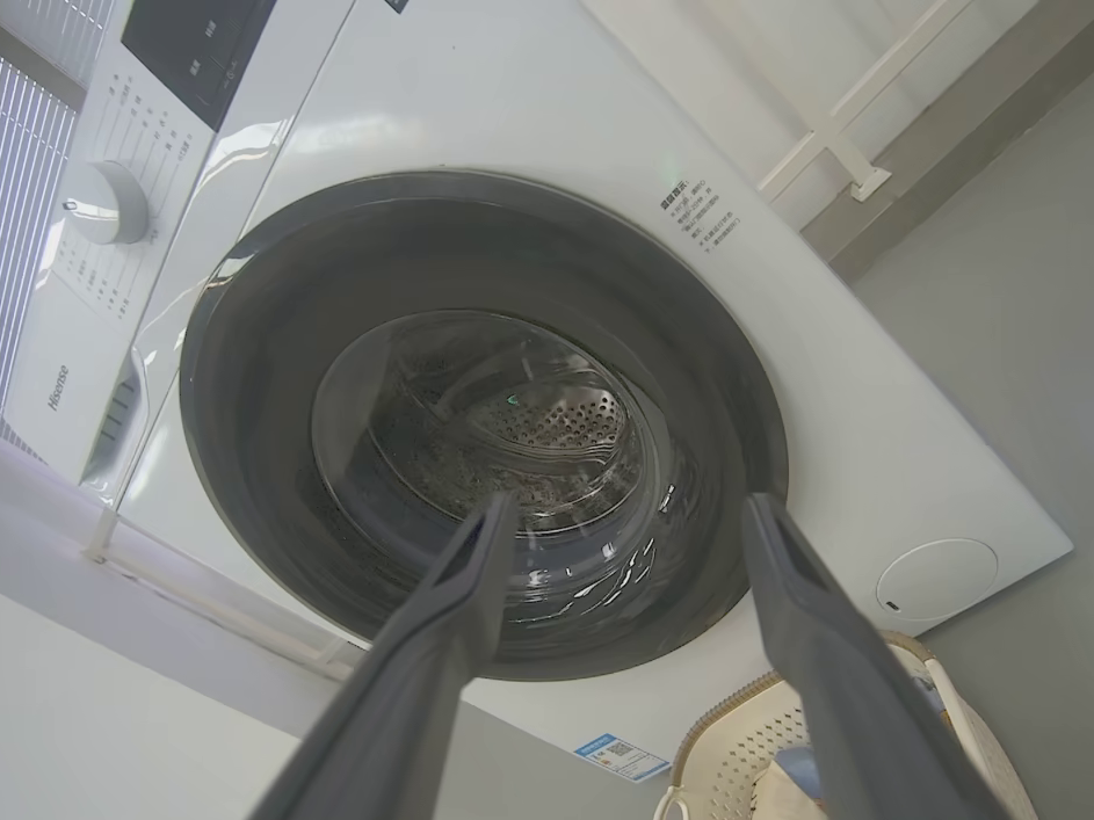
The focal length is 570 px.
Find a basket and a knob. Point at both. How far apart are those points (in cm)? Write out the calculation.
Basket: at (750, 726), depth: about 57.4 cm
Knob: at (106, 207), depth: about 37.2 cm
Offset across the image: about 65.0 cm
Depth offset = 57.4 - 37.2 = 20.2 cm
Distance = sqrt(offset across the image^2 + depth offset^2) = sqrt(65.0^2 + 20.2^2) = 68.1 cm
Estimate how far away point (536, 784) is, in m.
0.986
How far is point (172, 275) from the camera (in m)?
0.410
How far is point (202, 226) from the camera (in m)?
0.390
